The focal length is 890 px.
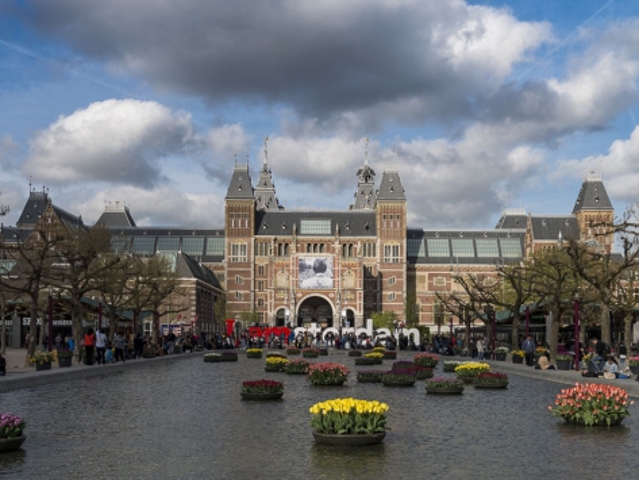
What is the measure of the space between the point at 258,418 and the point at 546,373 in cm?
1952

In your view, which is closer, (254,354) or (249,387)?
(249,387)

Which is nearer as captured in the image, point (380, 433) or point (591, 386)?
point (380, 433)

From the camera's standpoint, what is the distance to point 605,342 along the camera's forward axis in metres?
38.1

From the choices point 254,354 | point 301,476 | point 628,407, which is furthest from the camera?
point 254,354

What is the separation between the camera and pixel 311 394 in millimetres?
25689

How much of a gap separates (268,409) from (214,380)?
11800 mm

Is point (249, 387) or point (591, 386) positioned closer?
point (591, 386)

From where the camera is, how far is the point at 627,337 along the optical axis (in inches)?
1860

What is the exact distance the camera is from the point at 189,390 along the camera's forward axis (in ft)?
91.3

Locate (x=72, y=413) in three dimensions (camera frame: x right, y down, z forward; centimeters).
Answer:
(-563, 394, 2035)

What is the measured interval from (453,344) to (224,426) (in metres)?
49.3

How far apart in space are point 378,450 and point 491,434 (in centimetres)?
312

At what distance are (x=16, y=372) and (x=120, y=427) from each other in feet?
59.2

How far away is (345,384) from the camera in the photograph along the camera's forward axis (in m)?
30.3

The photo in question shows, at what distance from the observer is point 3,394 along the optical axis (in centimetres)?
2605

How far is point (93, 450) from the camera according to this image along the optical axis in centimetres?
1427

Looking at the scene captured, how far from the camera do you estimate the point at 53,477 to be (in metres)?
11.8

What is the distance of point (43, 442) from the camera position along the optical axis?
1527 cm

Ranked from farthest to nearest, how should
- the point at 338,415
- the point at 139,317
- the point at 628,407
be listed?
the point at 139,317, the point at 628,407, the point at 338,415

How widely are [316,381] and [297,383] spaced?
1.78 m

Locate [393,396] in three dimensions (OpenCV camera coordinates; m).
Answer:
(2.08, 4.38, 24.95)

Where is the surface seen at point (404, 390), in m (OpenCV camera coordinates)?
(2.66, 4.68, 27.82)
